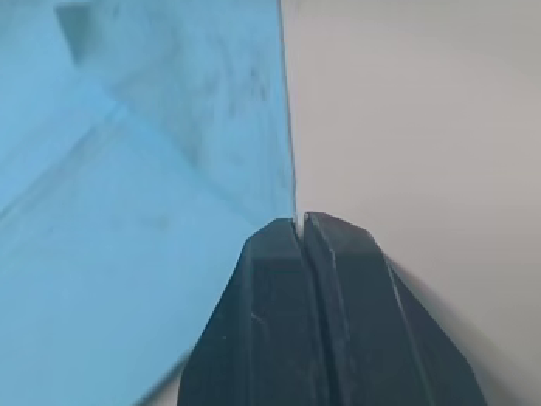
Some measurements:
At what distance from the camera does the point at 82,228 appear, in mm? A rough figure will do. Spell it out. Answer: One hundred nine millimetres
The point at 182,3 is it farther from camera than the point at 210,350? Answer: Yes
Camera distance of the point at 499,354, in mm? A rough figure will do. Spell it out. Answer: Eighty-eight millimetres
From where this photo was taken, how far away is the point at 261,233, in mm? A rough figure will do. Spell it out. Answer: Eighty-four millimetres
how far is the point at 499,354 from the point at 82,228 in real life
(in mm) A rough figure will do. Spell it out. Answer: Seventy-two millimetres
